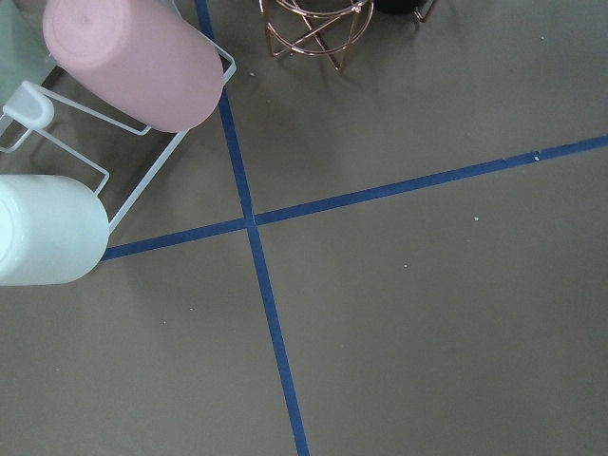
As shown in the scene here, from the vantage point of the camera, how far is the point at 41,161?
15.03 inches

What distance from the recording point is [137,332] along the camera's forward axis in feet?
1.259

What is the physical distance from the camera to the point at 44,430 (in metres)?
0.381

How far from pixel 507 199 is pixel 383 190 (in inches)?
4.42

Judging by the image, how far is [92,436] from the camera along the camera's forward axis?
38.2 centimetres

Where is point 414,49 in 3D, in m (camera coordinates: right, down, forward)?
(0.098, -0.161, 0.394)

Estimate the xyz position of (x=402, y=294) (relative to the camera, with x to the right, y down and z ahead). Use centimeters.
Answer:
(8.7, 5.6, 39.2)

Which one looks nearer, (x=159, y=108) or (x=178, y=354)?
(x=159, y=108)

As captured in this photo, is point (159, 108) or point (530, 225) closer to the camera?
point (159, 108)

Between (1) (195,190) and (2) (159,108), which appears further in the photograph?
(1) (195,190)

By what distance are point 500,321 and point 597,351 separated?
0.307 feet

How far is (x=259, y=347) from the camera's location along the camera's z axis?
387mm

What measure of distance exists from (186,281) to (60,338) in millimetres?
119

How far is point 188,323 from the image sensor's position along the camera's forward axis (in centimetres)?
38.5

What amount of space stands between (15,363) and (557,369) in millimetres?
477

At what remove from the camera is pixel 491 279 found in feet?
1.294

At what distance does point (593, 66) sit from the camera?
15.71 inches

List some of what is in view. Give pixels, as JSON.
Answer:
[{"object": "cup rack", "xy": [104, 116]}]
